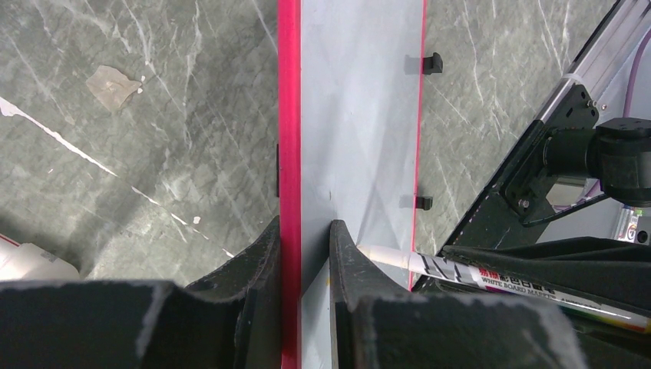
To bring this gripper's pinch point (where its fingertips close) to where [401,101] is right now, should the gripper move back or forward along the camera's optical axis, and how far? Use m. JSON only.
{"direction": "forward", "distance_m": 0.121}

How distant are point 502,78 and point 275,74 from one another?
293 mm

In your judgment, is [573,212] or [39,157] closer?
[39,157]

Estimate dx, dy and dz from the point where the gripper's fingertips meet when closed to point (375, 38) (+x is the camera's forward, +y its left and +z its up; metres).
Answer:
(0.044, -0.036, 0.104)

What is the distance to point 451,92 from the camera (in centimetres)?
39.1

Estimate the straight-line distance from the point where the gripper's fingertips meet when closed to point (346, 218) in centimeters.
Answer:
2.0

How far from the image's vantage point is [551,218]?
1.556 ft

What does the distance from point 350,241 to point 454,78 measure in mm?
346

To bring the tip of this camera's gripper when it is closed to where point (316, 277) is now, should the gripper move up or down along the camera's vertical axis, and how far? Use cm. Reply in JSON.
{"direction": "down", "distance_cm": 1.8}

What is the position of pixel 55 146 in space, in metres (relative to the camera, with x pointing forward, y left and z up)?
(0.261, 0.214, 0.032)

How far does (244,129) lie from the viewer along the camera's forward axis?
311 millimetres

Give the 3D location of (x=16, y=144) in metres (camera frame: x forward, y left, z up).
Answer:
(0.252, 0.237, 0.032)

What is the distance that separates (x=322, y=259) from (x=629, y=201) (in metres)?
0.396

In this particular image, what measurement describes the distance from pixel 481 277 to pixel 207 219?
0.242 metres

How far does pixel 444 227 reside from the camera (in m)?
0.415

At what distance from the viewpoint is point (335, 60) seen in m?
0.137

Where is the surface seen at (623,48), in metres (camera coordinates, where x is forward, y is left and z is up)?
(0.491, -0.447, 0.206)

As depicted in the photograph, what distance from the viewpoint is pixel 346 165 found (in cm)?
15.7

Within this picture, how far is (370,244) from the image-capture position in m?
0.203

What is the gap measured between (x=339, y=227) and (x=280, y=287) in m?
0.032

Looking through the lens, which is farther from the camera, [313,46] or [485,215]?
[485,215]

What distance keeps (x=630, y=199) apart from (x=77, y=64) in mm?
540

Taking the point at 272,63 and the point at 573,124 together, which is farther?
the point at 573,124

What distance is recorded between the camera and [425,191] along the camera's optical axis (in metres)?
0.397

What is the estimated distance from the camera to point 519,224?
457 millimetres

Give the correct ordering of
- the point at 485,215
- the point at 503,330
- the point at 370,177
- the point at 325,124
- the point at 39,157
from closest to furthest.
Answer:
the point at 503,330
the point at 325,124
the point at 370,177
the point at 39,157
the point at 485,215

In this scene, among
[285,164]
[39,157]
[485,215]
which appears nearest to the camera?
[285,164]
